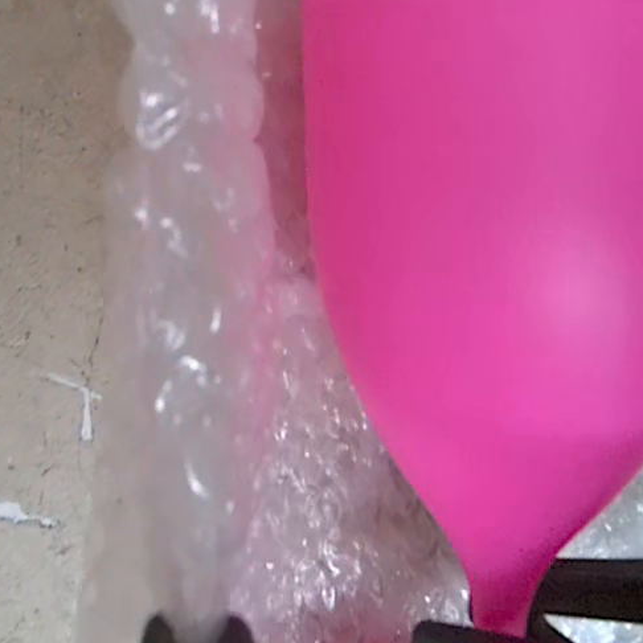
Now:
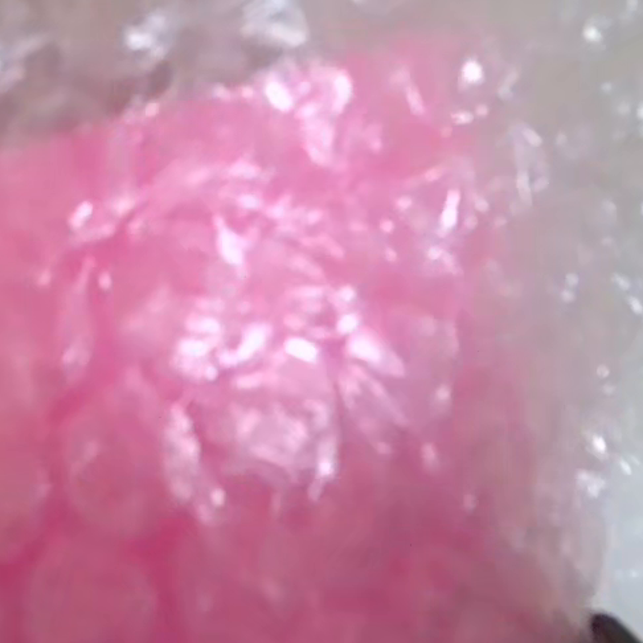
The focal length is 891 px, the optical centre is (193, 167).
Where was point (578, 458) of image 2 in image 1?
out of view
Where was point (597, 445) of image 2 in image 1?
out of view
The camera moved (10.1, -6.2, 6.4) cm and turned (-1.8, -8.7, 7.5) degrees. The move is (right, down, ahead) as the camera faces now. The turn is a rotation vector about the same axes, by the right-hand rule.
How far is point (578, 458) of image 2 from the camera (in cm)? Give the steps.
In image 1: out of view, so can't triangulate
Estimated depth ≈ 16.0 cm
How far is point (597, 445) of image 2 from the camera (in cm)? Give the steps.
In image 1: out of view, so can't triangulate
Estimated depth ≈ 16.1 cm
